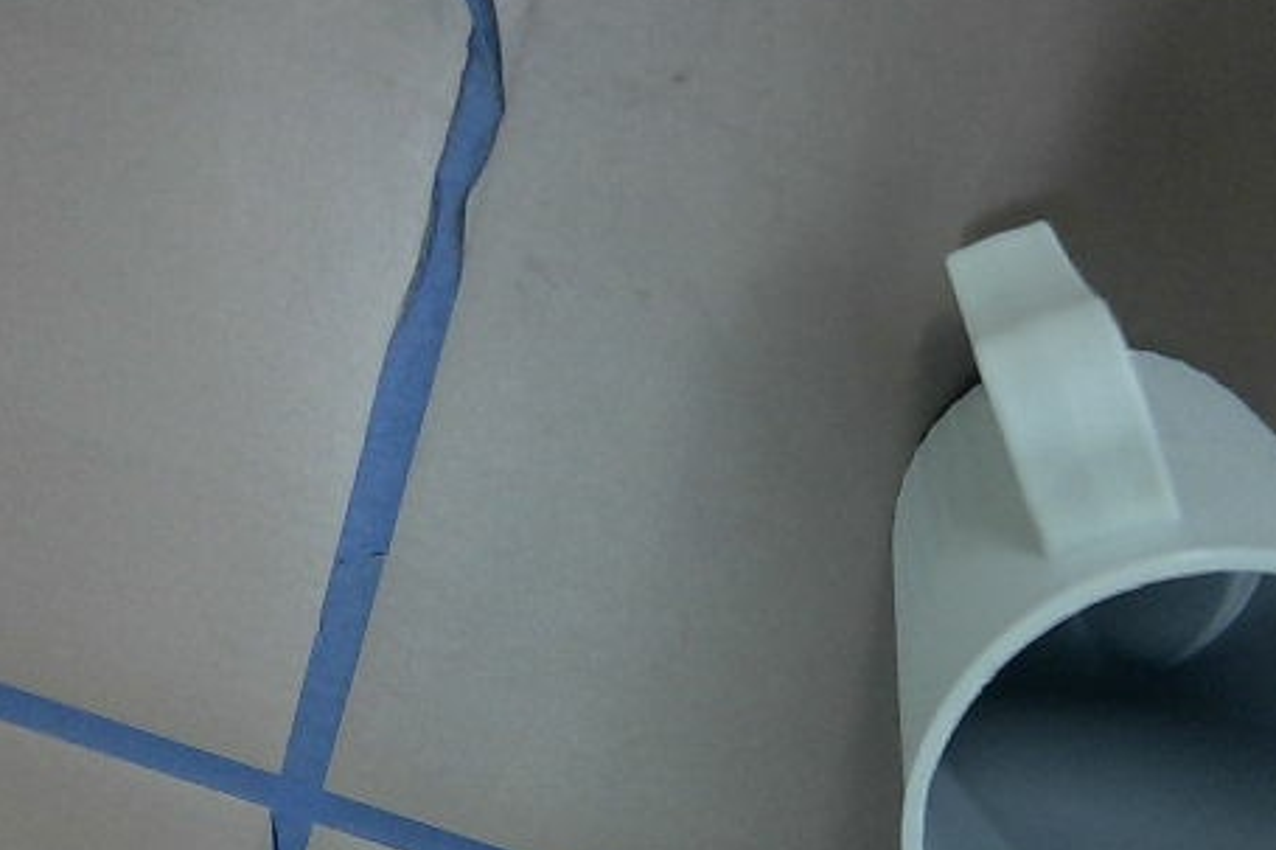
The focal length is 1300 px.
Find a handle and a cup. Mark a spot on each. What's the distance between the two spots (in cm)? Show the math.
Handle: at (1047, 340), depth ≈ 17.0 cm
Cup: at (1190, 713), depth ≈ 25.5 cm
Offset across the image ≈ 7.9 cm
Depth offset = 25.5 − 17.0 = 8.5 cm
Distance = √(offset across the image² + depth offset²) = √(7.9² + 8.5²) = 11.6 cm
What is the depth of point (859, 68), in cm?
22.9
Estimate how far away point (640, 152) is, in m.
0.236
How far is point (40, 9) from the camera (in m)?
0.231
